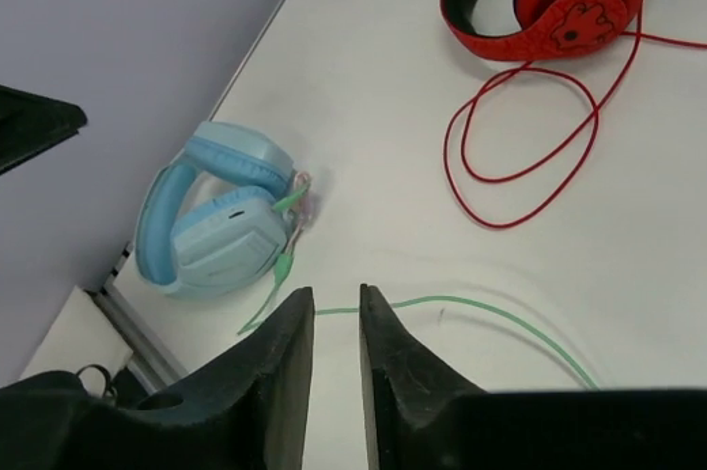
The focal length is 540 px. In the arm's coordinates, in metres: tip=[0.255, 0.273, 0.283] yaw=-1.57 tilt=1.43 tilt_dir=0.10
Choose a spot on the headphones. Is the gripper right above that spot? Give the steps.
Headphones: pixel (205, 253)
Where the gripper would land: (572, 431)
Gap right in the image ~ -0.266 m
Gap up in the image ~ 0.167 m
Image right, in the arm's axes = (cos(yaw), sin(yaw)) = (cos(-1.57), sin(-1.57)) = (0.001, -1.000)
Image up, in the arm's axes = (-sin(yaw), cos(yaw)) = (1.000, 0.001)
Move = gap right * image right + gap up * image up = -0.266 * (0.001, -1.000) + 0.167 * (1.000, 0.001) = (0.167, 0.266) m
Target = tip + move = (0.255, 0.273) + (0.167, 0.266) = (0.422, 0.539) m
Distance to move = sqrt(0.167**2 + 0.266**2) = 0.314 m
Lined up (within 0.02 m)? 0.314 >= 0.02, so no
